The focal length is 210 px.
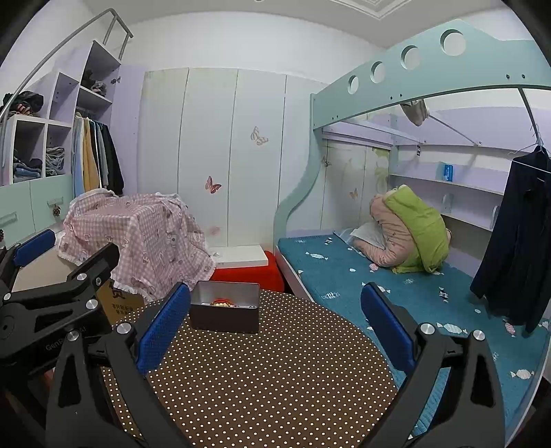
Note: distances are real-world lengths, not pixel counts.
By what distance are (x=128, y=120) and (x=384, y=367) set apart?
1883 millimetres

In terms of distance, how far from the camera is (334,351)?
1.107 feet

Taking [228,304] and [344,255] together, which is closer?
[228,304]

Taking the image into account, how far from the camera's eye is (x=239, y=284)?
18.05 inches

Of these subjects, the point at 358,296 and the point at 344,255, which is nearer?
the point at 358,296

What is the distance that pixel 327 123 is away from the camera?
4.336 ft

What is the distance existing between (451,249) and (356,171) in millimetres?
1086

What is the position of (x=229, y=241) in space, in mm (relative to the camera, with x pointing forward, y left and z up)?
(1691, 367, -136)

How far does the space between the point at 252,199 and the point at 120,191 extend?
1.027m

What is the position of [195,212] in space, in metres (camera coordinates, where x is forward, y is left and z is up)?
(1.564, 0.614, 0.093)

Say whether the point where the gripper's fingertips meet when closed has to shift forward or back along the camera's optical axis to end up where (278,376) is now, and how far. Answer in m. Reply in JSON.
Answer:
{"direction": "forward", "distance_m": 0.155}

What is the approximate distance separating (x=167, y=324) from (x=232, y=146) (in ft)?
5.180

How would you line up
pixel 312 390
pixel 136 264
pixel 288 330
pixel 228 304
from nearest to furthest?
pixel 312 390 < pixel 288 330 < pixel 228 304 < pixel 136 264

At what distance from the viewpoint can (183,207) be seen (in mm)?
1293

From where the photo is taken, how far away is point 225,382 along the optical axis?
26.5 centimetres

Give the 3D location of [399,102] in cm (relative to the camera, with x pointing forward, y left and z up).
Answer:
(67.5, -52.6, 51.4)

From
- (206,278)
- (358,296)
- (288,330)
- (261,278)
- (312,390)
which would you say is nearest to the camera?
(312,390)

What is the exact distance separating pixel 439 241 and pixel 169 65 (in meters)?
2.352

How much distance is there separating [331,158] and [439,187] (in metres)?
0.956

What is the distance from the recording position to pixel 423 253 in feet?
3.602

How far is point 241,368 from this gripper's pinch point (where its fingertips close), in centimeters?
27.7

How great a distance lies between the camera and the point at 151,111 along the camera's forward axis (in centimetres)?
125.9

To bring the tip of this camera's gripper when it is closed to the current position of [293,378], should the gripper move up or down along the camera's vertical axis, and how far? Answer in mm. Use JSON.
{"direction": "down", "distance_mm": 216}

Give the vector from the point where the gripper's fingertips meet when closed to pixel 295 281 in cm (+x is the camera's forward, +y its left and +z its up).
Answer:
(112.2, -12.3, -30.9)

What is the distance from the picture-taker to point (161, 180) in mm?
1430

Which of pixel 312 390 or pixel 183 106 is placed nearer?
pixel 312 390

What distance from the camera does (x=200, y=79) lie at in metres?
1.291
